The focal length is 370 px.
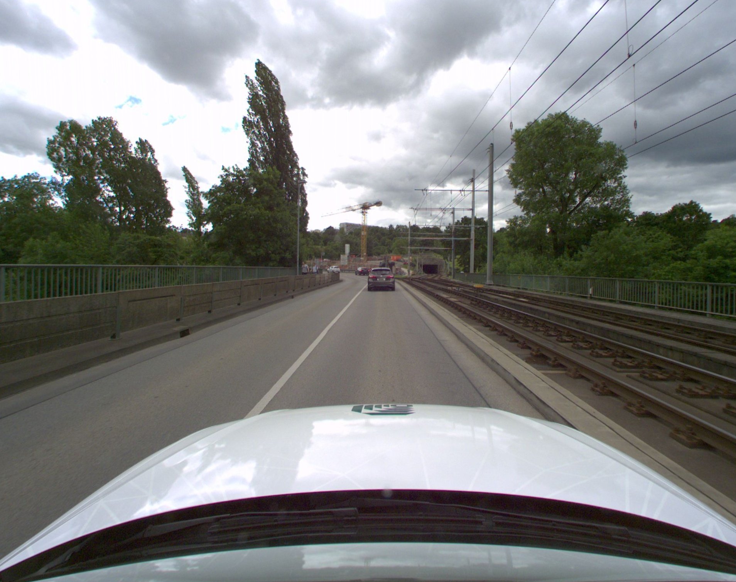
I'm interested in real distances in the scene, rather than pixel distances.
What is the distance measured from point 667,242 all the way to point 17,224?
71.7 metres

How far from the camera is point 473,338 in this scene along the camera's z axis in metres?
7.19

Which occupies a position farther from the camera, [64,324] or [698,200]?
[698,200]

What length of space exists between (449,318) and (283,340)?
14.2 feet

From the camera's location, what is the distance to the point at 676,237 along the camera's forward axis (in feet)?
145

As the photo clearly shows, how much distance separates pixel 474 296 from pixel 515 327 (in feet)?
25.8

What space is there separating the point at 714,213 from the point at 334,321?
58.4m

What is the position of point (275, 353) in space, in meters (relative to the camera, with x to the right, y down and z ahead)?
(-1.62, 1.06, 6.69)

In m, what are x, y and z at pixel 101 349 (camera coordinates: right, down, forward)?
(-4.22, 0.89, 6.13)

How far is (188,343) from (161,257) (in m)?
35.0

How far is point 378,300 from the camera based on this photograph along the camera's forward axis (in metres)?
17.2

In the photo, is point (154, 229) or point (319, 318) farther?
point (154, 229)

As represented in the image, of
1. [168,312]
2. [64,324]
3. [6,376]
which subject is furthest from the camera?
[168,312]

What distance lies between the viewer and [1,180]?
62.2 m

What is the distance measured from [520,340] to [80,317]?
24.9 feet

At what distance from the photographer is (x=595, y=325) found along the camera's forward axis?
8672 millimetres

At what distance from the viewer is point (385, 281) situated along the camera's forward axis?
76.1 ft

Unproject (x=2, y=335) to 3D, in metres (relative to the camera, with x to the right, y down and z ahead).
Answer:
(-4.52, 0.53, 4.80)

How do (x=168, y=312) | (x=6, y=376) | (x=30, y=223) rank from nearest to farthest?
(x=6, y=376), (x=168, y=312), (x=30, y=223)

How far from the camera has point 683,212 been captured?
46.4 metres

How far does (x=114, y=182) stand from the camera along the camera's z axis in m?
44.9

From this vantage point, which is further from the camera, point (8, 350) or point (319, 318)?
point (319, 318)

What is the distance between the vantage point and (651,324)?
1024 cm
